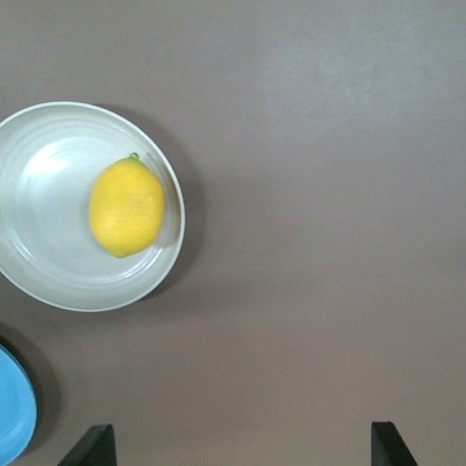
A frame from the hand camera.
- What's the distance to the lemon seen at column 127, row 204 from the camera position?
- Around 14.5 inches
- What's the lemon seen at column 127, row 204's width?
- Around 2.8 inches
